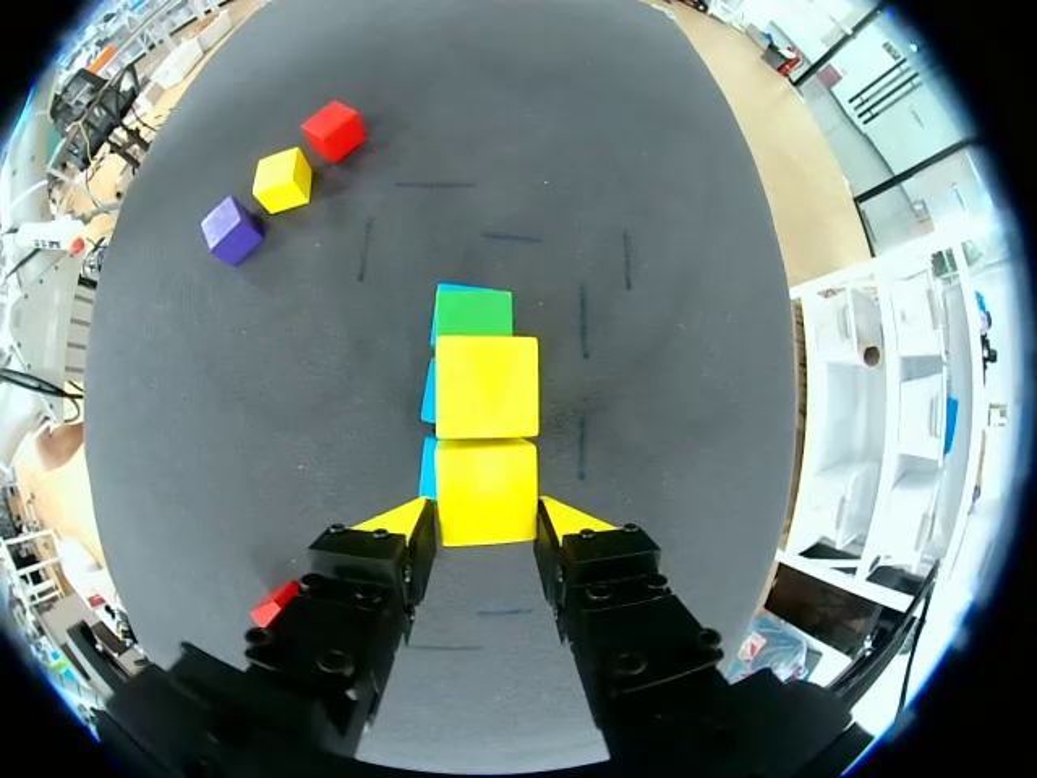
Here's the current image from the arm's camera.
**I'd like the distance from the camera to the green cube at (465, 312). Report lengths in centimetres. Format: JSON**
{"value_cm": 12.9}

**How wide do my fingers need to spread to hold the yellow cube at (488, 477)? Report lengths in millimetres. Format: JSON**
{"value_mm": 28}

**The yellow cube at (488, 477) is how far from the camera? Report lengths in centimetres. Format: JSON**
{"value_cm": 9.3}

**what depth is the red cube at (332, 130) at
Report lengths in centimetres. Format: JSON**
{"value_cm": 15.7}

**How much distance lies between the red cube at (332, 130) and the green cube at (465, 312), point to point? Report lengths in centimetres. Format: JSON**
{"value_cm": 16.4}

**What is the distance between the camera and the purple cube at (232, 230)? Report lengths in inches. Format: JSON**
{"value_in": 5.8}

